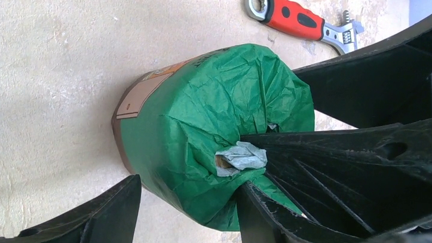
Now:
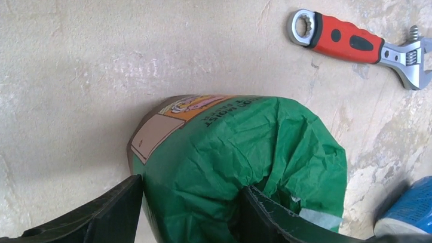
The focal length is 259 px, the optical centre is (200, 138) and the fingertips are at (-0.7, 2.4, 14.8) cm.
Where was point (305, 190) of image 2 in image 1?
[278, 117]
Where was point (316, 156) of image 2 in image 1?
[287, 88]
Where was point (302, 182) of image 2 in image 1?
[276, 110]
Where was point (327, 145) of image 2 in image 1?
[294, 81]
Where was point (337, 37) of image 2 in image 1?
[287, 14]
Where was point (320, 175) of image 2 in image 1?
[290, 104]
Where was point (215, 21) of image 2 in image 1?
out of view
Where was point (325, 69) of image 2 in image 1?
[280, 43]
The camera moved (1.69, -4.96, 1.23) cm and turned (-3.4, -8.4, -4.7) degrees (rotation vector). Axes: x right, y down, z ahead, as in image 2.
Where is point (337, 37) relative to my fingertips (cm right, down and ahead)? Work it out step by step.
Match in image 1: (287, 14)
Lens distortion: small
Corrected for the turn = (287, 14) rotated by (3.4, 8.4, 4.7) degrees = (347, -5)
Parallax in y = -5 - 37 = -42 px
Pixels from centre = -5 - 138 = -143 px
Depth = (focal length · move down - pixels from centre · move ahead) / parallax = (259 · (-4.96) - (-143) · 1.23) / (-42) = (-1284.64 - (-175.89)) / (-42) = -1108.75 / (-42) = 26.4 cm
Right of the camera ≈ 14.2 cm
Down from the camera ≈ -10.4 cm
From the fingertips = (right, down, depth) - fingertips = (14.2, -10.4, 26.4) - (-0.7, 2.4, 14.8) = (14.9, -12.8, 11.6) cm
Between the fingers? no
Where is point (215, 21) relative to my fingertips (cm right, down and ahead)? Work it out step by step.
Match in image 1: out of view, so can't triangulate
Estimated depth ≈ 21.7 cm
Right of the camera = (x - centre x) · depth / focal length = (215 - 200) · 21.7 / 259 = 1.3 cm
Down from the camera = (y - centre y) · depth / focal length = (21 - 138) · 21.7 / 259 = -9.8 cm
From the fingertips = (right, down, depth) - fingertips = (1.3, -9.8, 21.7) - (-0.7, 2.4, 14.8) = (2.0, -12.2, 6.9) cm
Between the fingers? no
